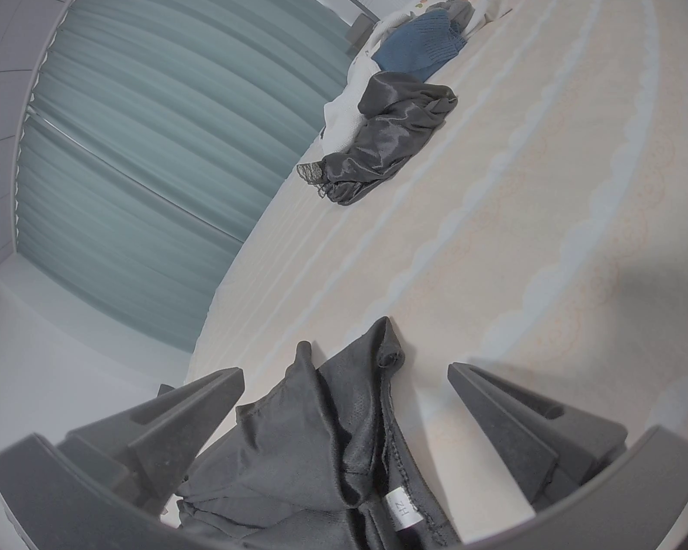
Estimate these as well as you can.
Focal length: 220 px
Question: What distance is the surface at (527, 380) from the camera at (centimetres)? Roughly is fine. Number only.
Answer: 7

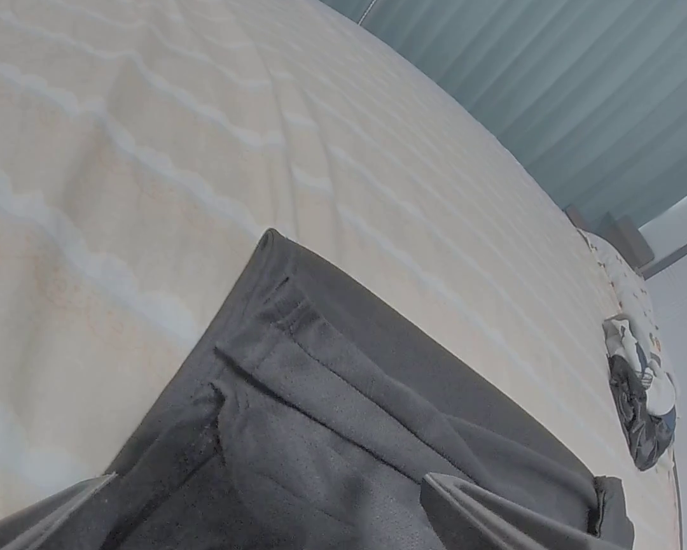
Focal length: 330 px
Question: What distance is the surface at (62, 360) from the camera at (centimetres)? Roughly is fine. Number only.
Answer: 9

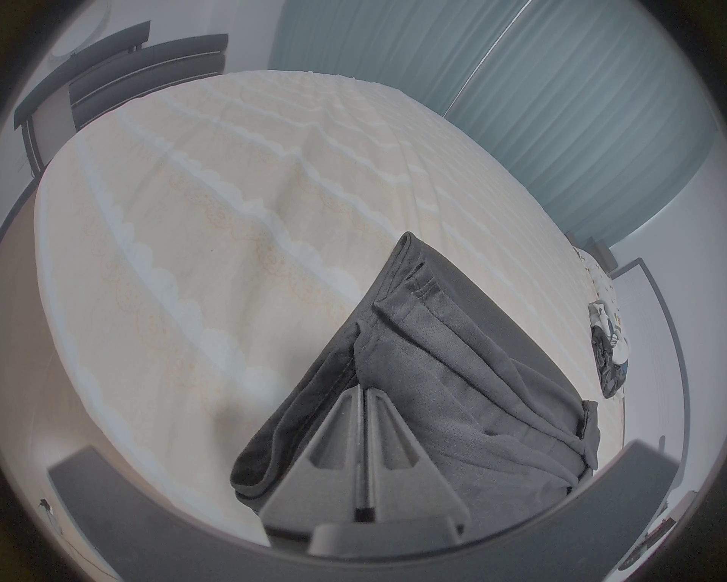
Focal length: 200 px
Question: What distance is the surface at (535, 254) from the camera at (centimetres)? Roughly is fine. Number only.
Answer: 34

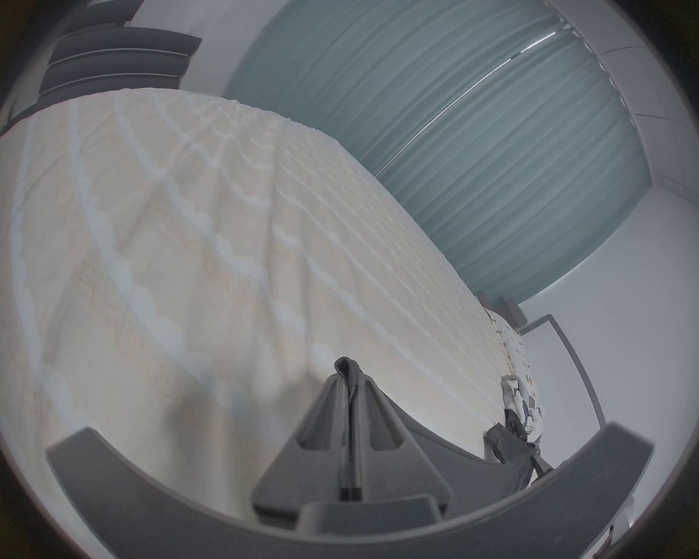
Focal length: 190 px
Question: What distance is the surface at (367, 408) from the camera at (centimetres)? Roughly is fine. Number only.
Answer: 6

